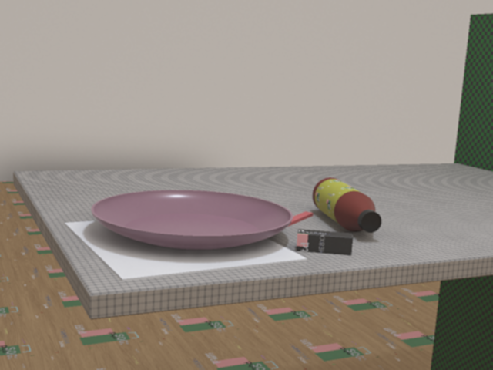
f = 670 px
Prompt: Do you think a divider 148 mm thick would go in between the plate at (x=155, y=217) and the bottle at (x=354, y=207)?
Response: no

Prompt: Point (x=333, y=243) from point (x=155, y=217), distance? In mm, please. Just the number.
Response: 265

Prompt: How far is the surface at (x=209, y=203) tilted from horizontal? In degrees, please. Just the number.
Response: 31

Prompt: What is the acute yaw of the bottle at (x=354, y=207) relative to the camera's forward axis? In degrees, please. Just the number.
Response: 12

